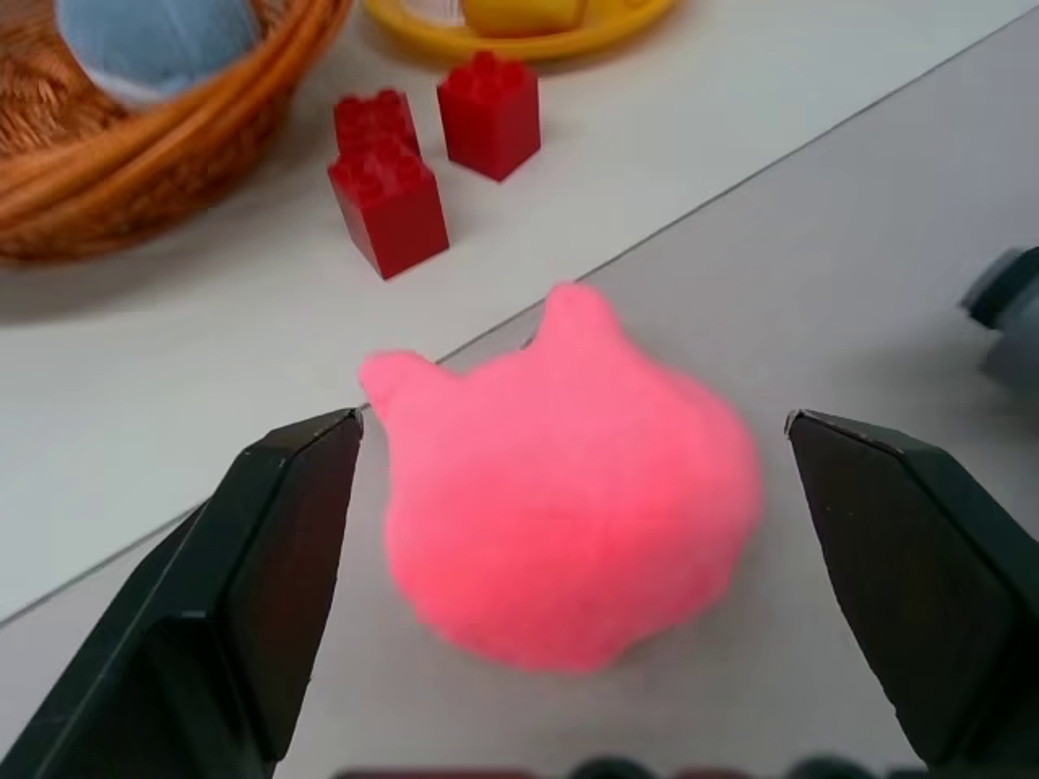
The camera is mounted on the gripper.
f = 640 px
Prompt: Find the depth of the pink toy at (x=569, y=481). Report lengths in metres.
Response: About 0.141 metres.

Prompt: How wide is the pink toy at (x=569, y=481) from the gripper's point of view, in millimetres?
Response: About 92 millimetres.

